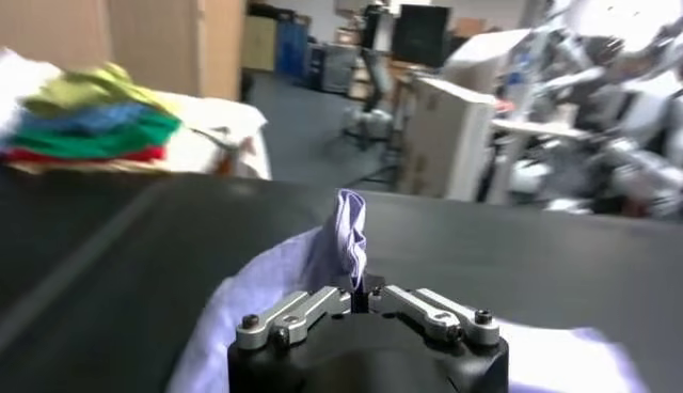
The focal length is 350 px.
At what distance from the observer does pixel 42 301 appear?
278 mm

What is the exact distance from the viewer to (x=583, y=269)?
1.926 ft

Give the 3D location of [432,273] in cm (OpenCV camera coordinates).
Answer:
(11.9, 10.0, 46.0)

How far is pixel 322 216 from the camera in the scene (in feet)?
1.664

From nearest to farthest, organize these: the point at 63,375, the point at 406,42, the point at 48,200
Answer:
the point at 63,375
the point at 48,200
the point at 406,42

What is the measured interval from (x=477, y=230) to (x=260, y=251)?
38.7 cm

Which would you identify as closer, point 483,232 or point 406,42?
point 483,232

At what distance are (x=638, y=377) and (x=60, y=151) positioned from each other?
29.76 inches

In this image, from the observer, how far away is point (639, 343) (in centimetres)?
44.7

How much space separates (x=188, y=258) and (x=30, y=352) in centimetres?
13.9

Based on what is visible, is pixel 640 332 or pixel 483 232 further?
pixel 483 232

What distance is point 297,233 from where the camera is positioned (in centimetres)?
45.3

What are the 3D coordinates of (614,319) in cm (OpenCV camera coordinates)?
(37.6, 16.9, 47.9)

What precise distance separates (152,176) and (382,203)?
0.353 meters

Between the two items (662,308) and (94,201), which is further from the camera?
(662,308)

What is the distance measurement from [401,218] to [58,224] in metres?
0.444

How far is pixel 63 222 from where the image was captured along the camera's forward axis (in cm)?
35.9

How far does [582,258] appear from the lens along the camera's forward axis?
623mm

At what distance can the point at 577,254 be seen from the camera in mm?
635

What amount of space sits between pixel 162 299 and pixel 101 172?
0.245 meters

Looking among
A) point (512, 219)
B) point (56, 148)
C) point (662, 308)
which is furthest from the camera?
point (512, 219)

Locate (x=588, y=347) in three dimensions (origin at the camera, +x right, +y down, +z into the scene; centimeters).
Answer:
(29.0, 17.6, 40.8)

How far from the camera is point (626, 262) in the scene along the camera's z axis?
0.666 m
